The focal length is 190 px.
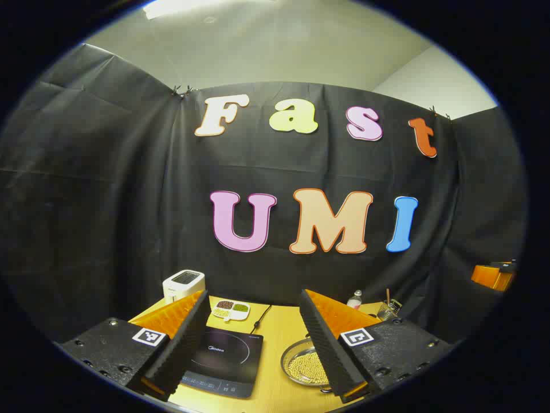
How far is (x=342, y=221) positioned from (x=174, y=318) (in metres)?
0.74

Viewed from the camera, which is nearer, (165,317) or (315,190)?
(165,317)

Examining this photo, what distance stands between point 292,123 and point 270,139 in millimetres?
138

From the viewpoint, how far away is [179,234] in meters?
0.83

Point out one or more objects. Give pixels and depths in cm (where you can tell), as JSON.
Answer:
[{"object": "black induction cooktop", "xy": [225, 358]}, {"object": "white toaster", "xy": [183, 284], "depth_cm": 60.4}]

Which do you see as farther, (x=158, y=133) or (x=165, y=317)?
(x=158, y=133)

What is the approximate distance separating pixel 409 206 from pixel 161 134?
137.2cm

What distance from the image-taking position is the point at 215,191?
2.655 ft

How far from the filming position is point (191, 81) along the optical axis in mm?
842

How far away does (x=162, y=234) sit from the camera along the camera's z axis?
0.83 m

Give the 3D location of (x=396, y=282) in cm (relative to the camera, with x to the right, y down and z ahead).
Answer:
(66.6, 44.7, 73.6)

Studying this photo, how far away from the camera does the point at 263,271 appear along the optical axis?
2.559 feet

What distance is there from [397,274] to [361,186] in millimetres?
566

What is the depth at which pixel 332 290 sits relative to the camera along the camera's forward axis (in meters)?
0.75

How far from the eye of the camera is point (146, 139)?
0.70 m

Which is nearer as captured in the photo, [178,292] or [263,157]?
[178,292]

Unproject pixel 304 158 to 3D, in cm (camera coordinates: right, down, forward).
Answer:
(13.1, -23.5, 76.4)

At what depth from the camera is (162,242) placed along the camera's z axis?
0.82 metres
